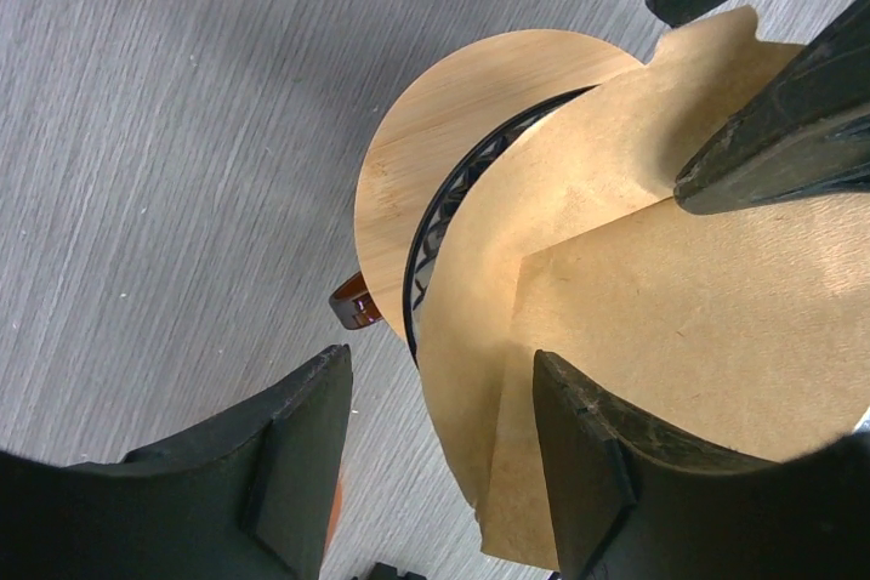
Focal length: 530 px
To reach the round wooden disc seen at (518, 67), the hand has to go right.
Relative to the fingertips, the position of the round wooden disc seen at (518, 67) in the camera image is higher.
